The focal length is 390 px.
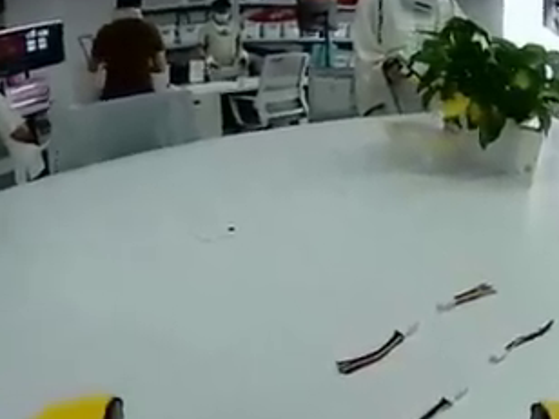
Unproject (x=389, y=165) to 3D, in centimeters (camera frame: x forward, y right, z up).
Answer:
(79.0, 23.2, 9.4)

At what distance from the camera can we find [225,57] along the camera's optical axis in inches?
160.95

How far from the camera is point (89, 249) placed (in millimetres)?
515

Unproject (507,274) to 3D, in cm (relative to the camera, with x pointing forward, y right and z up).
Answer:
(39.0, 26.7, -7.6)

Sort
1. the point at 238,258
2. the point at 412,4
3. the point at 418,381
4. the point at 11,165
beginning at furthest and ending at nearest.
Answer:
the point at 11,165, the point at 412,4, the point at 238,258, the point at 418,381

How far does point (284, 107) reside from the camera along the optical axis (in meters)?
3.00

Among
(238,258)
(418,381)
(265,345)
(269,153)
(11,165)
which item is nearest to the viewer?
(418,381)

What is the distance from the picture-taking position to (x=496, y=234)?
48.0 centimetres

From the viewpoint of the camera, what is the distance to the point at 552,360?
0.26 m

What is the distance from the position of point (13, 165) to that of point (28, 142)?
16.9cm

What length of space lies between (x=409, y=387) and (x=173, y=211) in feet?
1.57

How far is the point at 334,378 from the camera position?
11.16 inches

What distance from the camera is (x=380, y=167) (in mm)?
783

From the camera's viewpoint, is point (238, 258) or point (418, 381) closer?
point (418, 381)

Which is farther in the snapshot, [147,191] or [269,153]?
[269,153]

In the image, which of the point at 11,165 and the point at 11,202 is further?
the point at 11,165

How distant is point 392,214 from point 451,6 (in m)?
1.44

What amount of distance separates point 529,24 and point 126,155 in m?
6.06

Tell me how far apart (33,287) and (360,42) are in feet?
4.95

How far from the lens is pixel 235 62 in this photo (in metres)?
4.14

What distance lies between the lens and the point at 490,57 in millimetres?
619

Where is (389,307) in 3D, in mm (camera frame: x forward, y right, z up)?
(361, 108, -98)

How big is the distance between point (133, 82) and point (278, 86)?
1.18 metres
